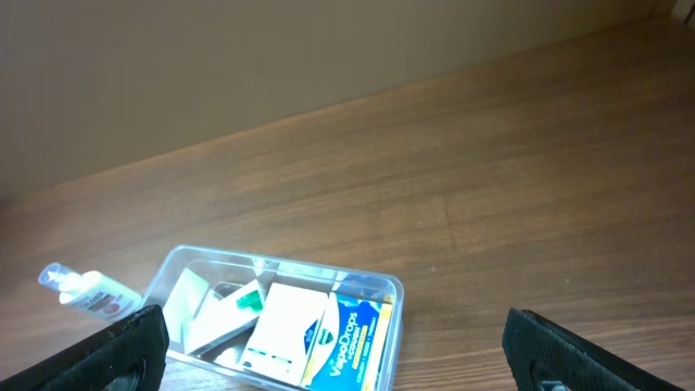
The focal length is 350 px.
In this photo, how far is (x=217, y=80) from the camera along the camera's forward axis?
670mm

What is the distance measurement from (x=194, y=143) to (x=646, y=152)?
2.663 ft

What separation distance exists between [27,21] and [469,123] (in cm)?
73.8

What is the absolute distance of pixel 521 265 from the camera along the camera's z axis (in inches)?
17.19

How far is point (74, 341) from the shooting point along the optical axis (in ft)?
1.789

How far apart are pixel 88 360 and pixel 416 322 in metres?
0.408

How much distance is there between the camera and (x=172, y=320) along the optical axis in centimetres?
46.6

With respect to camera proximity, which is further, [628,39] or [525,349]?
[628,39]

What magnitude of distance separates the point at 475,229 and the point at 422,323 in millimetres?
147

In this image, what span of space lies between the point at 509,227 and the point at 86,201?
0.842 metres

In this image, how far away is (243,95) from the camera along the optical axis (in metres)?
0.701

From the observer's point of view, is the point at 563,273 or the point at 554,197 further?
the point at 554,197

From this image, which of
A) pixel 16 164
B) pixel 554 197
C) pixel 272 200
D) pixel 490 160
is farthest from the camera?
pixel 16 164

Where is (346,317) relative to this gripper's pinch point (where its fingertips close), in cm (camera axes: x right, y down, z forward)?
(0.3, 11.1, 32.1)

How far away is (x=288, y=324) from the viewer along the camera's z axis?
427mm

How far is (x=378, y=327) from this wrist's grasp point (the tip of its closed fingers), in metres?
0.332

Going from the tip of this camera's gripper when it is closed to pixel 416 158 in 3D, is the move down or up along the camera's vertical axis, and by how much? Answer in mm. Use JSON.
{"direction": "up", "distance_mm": 95}

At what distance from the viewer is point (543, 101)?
1.941 feet

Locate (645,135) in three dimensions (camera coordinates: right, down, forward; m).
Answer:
(0.434, -0.085, 0.502)

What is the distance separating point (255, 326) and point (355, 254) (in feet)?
0.545

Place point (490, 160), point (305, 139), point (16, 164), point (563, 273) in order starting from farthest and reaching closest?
point (16, 164) → point (305, 139) → point (490, 160) → point (563, 273)

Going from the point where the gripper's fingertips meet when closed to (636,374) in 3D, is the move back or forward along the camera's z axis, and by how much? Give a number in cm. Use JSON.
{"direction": "back", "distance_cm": 3.5}

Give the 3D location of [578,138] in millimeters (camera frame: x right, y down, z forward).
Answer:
(354, -84, 528)

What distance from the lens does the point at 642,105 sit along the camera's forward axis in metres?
0.534

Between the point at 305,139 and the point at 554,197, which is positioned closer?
the point at 554,197

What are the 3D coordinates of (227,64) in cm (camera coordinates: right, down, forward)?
(-21.5, -23.9, 64.6)

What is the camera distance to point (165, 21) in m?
0.577
